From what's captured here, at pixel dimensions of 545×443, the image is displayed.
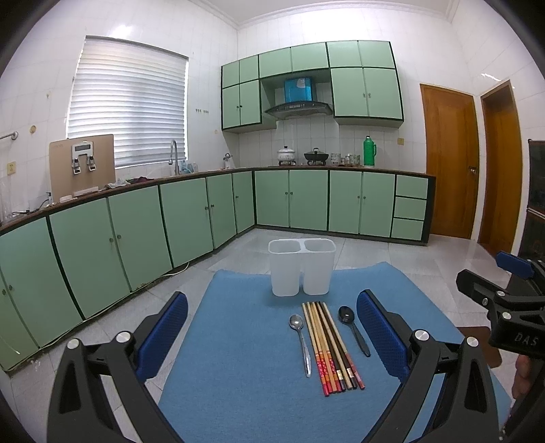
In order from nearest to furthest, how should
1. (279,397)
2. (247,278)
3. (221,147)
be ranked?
(279,397), (247,278), (221,147)

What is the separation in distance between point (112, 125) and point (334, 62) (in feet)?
7.861

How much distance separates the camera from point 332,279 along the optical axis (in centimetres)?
55.4

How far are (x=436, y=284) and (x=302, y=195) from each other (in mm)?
1673

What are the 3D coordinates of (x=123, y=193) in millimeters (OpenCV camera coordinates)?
(-966, -248, 1089)

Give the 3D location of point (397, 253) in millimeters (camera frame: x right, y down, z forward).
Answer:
(1232, 208, 1782)

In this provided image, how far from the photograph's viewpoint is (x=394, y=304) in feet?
1.357

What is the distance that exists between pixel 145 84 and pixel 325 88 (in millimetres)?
2202

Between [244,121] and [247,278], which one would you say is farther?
[244,121]

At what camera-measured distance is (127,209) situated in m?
1.129

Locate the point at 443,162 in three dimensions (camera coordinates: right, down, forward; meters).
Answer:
(2.186, -0.887, 1.880)

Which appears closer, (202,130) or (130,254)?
(130,254)

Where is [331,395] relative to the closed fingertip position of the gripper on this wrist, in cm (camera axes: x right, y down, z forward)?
(8.8, 20.7, 9.9)

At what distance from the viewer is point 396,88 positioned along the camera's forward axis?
154.1cm

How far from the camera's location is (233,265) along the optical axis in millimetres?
1725

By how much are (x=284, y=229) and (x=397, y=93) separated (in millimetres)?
2131

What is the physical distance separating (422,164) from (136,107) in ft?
10.806

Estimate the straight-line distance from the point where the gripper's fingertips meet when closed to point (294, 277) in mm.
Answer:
345

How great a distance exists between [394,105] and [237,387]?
2491mm

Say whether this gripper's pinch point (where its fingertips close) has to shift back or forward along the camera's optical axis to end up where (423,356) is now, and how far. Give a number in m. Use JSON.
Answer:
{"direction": "back", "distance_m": 0.081}

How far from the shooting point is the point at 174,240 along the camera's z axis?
153.7 cm

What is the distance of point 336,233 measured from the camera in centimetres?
229.5

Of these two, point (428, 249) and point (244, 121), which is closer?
point (428, 249)

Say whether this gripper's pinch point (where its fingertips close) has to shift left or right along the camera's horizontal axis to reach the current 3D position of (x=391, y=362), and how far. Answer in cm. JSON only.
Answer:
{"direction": "right", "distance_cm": 5.0}

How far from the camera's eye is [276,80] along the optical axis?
87.27 inches

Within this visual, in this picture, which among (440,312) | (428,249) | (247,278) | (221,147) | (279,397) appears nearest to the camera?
(279,397)

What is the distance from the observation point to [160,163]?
1840 mm
